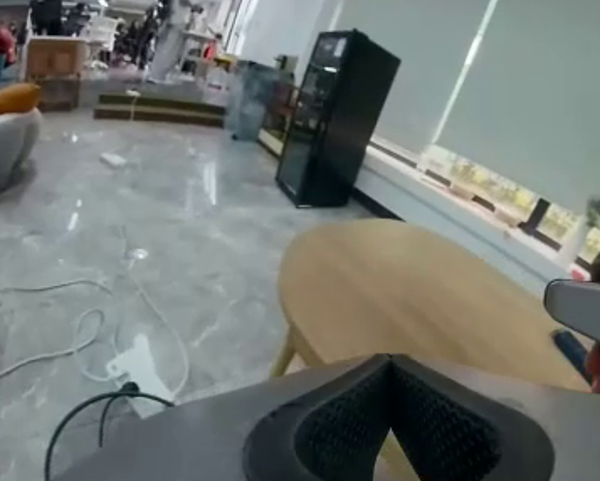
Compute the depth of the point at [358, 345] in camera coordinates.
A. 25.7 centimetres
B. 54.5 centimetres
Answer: A.
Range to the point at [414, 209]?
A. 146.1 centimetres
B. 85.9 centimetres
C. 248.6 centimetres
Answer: A.
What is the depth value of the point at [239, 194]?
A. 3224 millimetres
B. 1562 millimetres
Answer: B.
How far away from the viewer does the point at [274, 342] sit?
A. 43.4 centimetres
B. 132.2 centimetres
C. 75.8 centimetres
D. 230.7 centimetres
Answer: C.
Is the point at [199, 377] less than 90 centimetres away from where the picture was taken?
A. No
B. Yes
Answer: B.
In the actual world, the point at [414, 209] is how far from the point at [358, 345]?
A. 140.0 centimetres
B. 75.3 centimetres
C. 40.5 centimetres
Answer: A.
